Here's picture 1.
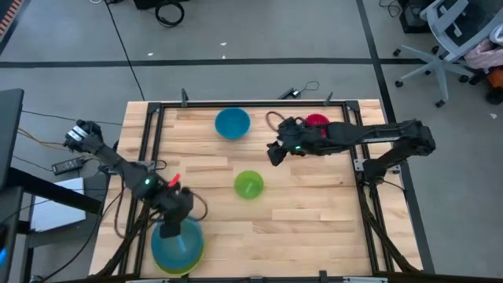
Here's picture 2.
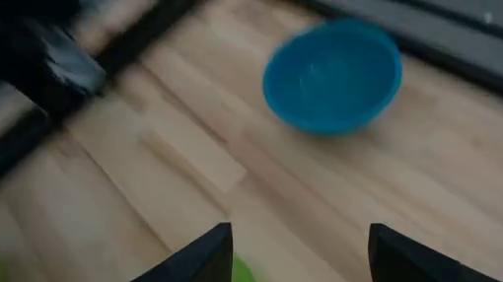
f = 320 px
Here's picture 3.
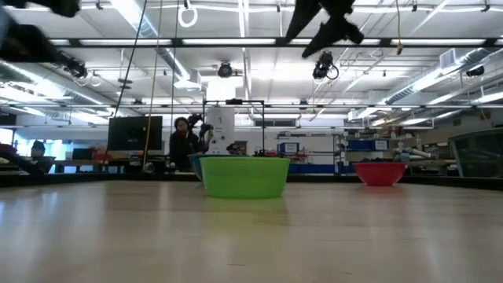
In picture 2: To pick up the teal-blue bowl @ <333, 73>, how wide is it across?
150 millimetres.
